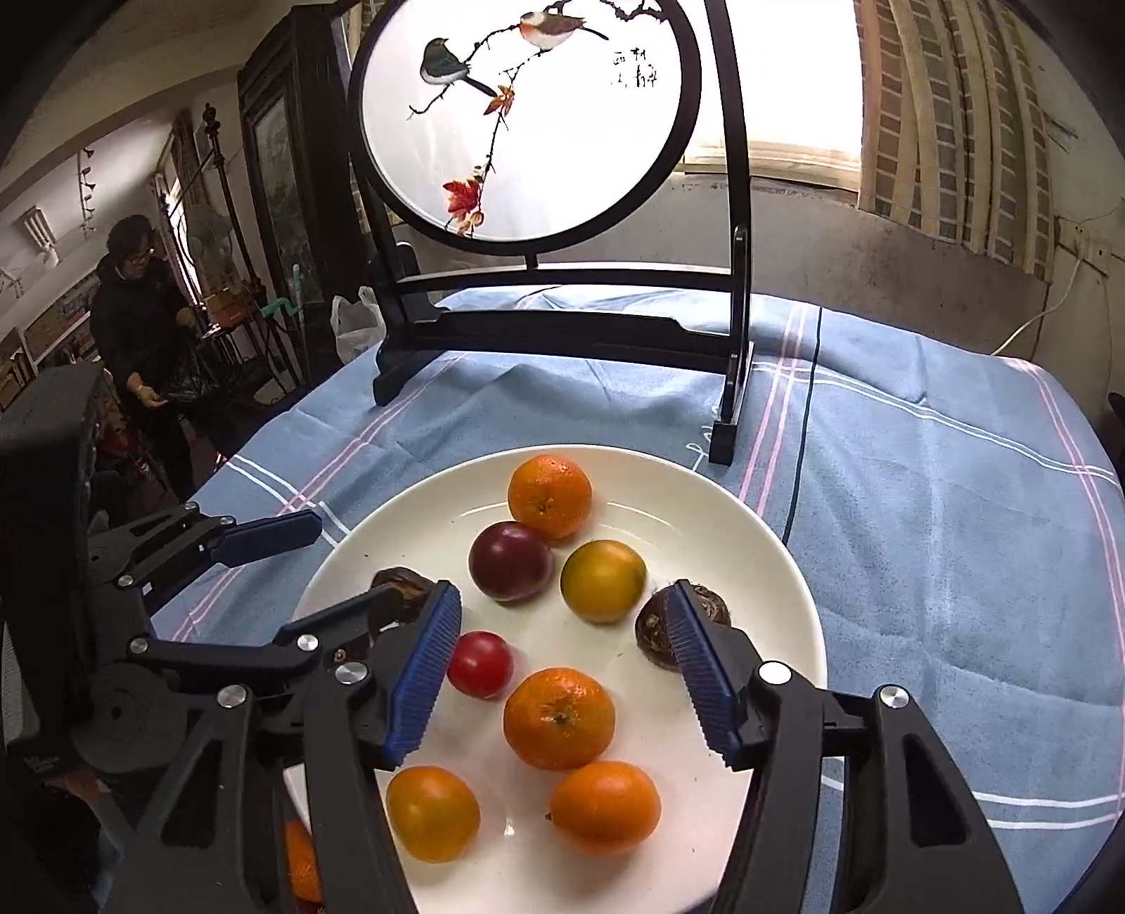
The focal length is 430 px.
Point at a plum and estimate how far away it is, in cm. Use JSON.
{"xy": [510, 561], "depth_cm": 19.9}
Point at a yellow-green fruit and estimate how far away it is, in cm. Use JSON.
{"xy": [603, 580], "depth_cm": 18.3}
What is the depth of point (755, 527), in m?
0.192
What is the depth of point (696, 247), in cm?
86.3
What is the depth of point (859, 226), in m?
0.628
